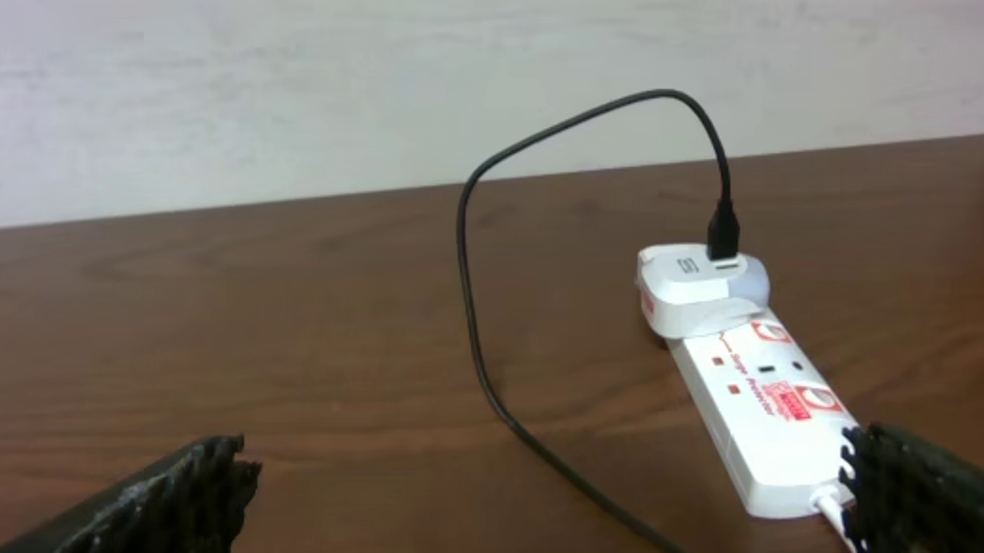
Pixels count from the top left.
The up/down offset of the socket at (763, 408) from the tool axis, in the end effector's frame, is 0.11 m down.
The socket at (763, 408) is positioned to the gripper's right.
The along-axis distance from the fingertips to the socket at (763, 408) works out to 0.17 m.
